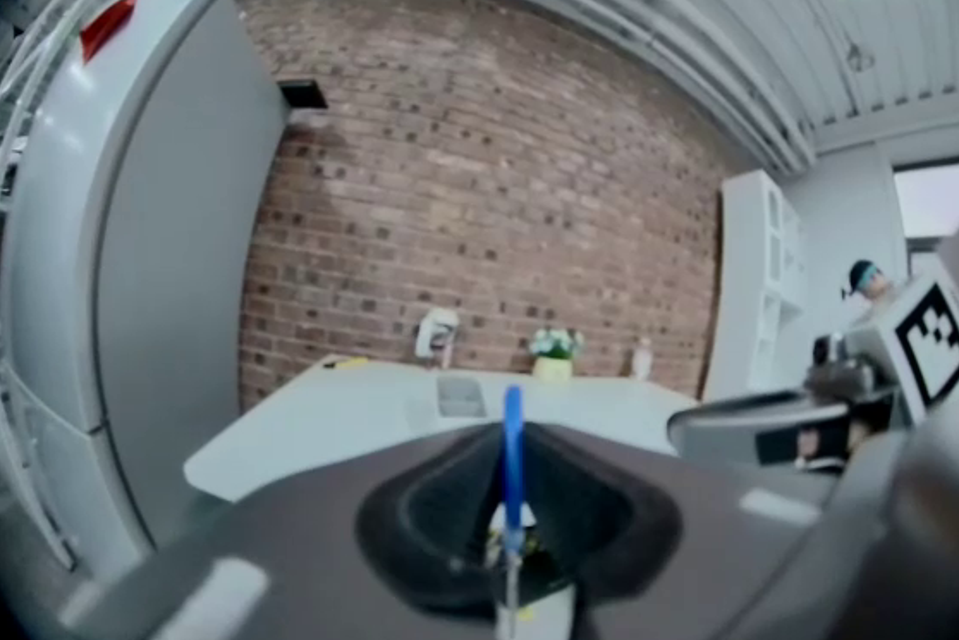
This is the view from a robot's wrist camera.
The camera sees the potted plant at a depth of 824 mm.
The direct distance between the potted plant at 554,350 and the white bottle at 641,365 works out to 444 mm.
